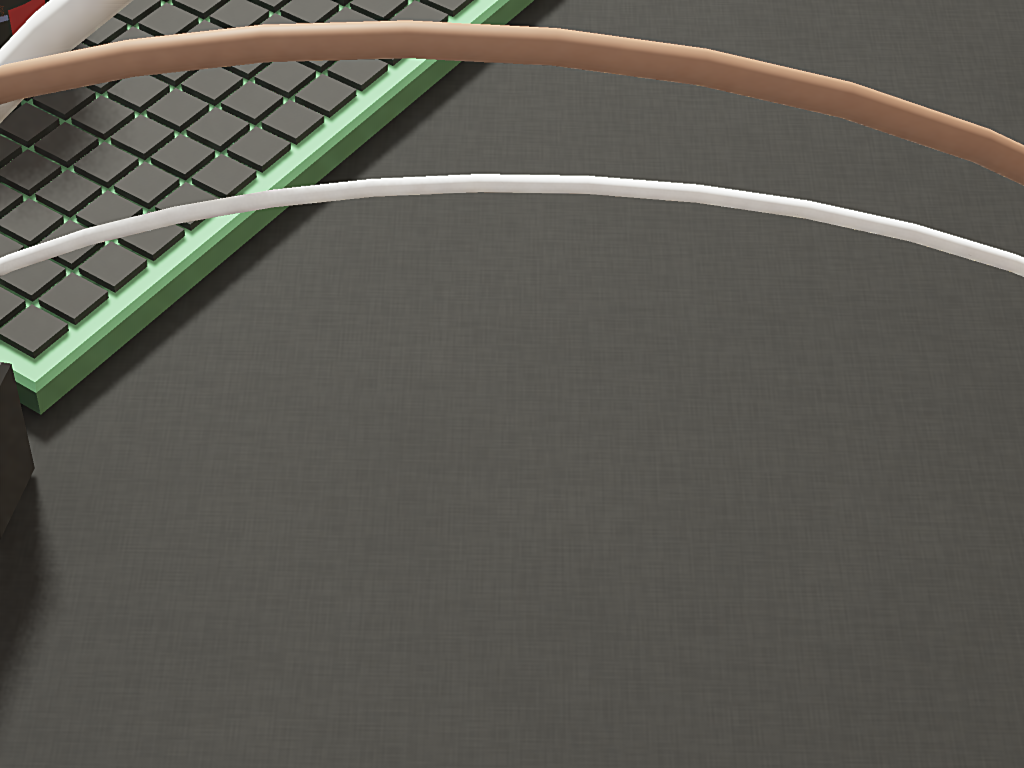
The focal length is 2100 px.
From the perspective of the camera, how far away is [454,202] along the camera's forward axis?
0.75m

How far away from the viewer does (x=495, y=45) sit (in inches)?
16.37

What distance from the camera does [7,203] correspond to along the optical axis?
0.72m

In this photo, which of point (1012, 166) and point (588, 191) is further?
point (588, 191)

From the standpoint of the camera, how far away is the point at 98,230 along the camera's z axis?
51.8 cm

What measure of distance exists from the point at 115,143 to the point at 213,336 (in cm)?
9.3

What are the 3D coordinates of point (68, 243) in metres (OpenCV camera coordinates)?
(-0.110, -0.035, 0.521)

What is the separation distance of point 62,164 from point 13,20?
77 millimetres

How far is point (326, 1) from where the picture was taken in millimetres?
806

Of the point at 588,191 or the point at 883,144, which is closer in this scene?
the point at 588,191

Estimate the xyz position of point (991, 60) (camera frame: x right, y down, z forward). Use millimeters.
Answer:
(186, -125, 814)

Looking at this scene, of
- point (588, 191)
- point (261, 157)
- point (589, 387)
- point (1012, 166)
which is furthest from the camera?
point (261, 157)

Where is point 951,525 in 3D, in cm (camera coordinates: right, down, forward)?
(13.5, 4.4, 64.8)

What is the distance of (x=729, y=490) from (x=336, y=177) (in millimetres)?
199

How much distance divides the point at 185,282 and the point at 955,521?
0.27m

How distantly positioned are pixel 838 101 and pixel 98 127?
393mm

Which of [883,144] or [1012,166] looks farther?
[883,144]

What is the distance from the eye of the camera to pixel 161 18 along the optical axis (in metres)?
0.80

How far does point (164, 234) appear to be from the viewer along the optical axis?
2.334 ft

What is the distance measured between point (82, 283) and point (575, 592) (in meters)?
0.20

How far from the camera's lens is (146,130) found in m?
0.75

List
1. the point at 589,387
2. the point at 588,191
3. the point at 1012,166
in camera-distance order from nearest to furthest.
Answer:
the point at 1012,166, the point at 588,191, the point at 589,387

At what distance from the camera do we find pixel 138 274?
0.70m
